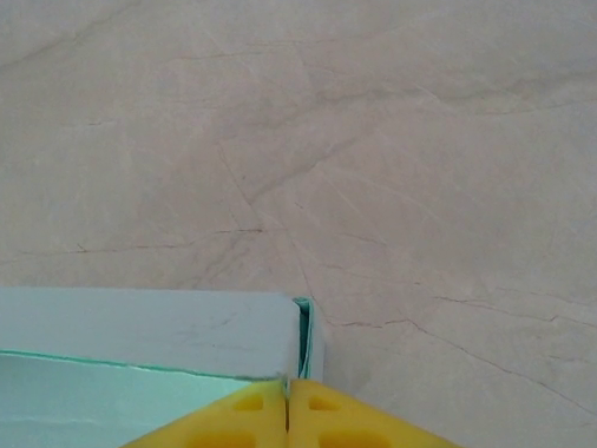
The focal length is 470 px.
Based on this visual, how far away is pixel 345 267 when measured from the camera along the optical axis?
0.220 metres

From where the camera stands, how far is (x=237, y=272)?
227 mm

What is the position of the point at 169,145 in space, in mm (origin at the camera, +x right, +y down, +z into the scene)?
(-73, -44, 259)

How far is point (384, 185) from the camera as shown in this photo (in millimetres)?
232

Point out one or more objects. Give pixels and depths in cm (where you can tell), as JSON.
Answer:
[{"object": "paper box", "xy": [97, 360]}, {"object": "veined bench", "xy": [380, 123], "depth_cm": 24.5}]

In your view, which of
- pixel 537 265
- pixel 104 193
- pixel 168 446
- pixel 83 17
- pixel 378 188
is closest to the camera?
pixel 168 446

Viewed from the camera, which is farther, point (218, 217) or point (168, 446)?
point (218, 217)

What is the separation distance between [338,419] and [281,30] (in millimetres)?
251

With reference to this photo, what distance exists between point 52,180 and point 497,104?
24.7 centimetres

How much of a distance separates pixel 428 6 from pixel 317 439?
0.262m

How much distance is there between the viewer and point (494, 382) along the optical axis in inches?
7.64

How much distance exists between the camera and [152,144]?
261mm

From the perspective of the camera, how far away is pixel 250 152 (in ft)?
0.820

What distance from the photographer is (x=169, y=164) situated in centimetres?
25.5

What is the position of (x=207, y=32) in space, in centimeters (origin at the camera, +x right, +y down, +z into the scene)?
(-5.6, -11.8, 28.4)

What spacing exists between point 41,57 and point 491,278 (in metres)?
0.302

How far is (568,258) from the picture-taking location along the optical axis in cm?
20.8

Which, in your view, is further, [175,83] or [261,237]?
[175,83]
